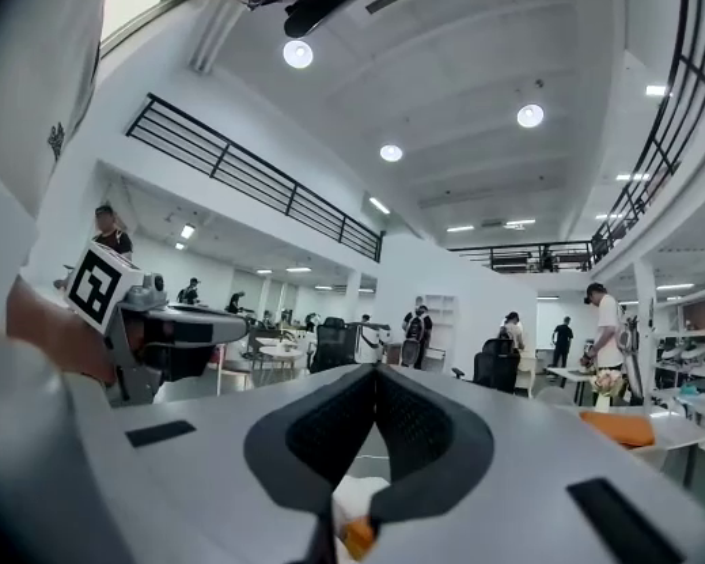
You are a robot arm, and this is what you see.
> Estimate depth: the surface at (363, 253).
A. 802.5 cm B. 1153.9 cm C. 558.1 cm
C.
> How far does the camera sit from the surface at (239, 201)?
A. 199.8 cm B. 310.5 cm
B.
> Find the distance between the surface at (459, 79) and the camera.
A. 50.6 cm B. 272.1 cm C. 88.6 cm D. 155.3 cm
B.
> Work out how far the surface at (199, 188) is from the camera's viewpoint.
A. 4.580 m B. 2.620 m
B.
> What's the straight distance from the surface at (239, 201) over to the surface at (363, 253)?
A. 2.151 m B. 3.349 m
B.
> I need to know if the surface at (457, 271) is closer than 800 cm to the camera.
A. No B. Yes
B.
